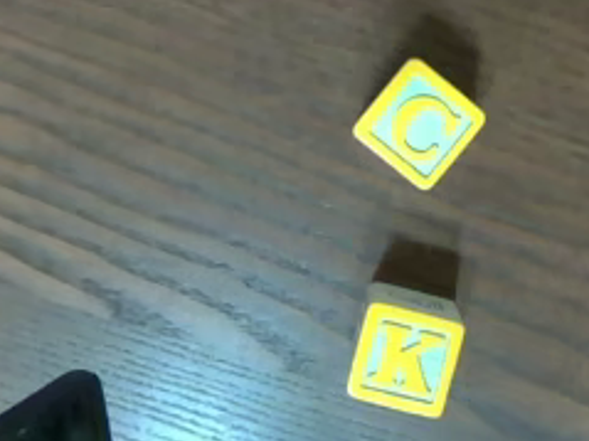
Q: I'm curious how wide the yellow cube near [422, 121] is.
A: 2.9 cm
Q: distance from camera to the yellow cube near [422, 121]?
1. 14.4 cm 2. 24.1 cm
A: 2
